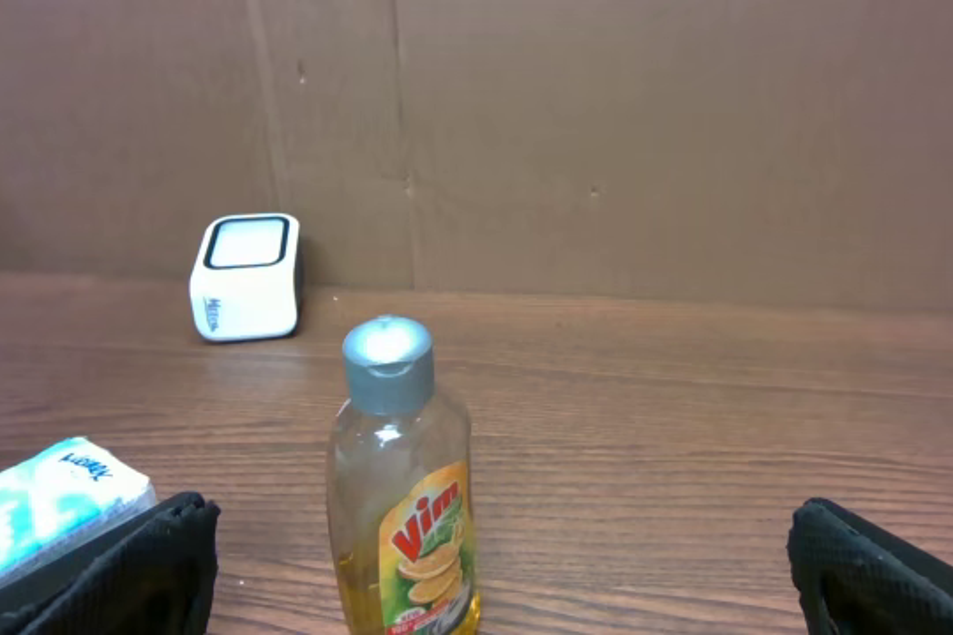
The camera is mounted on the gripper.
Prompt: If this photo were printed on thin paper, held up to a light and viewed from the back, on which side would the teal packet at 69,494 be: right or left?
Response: Right.

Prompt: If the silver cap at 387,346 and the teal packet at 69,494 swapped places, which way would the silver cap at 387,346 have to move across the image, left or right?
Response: Left.

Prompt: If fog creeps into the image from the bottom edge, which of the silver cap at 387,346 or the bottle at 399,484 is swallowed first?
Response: The bottle.

